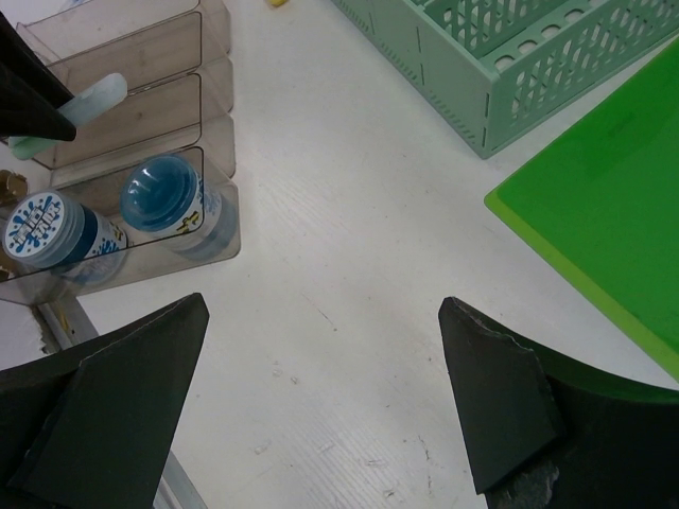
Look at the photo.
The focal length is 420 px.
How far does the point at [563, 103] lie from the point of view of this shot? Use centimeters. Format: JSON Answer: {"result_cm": 32.3}
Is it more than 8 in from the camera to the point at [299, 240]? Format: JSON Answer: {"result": true}
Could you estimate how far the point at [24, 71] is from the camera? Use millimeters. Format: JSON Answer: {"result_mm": 291}
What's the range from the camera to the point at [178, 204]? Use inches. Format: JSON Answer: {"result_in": 12.0}
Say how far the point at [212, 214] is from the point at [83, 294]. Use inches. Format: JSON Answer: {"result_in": 6.6}
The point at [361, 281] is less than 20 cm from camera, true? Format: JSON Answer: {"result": false}
